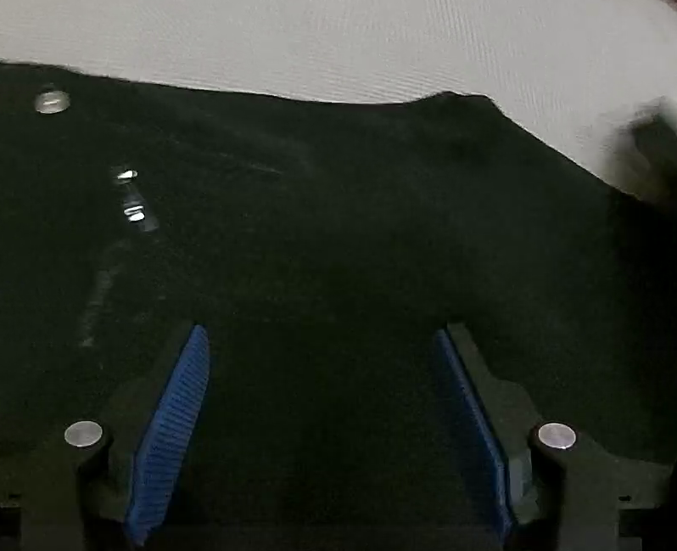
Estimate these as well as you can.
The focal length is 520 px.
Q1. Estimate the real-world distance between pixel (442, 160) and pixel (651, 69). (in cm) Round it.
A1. 27 centimeters

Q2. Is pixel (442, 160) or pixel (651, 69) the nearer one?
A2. pixel (442, 160)

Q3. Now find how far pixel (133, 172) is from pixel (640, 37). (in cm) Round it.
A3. 43 centimeters

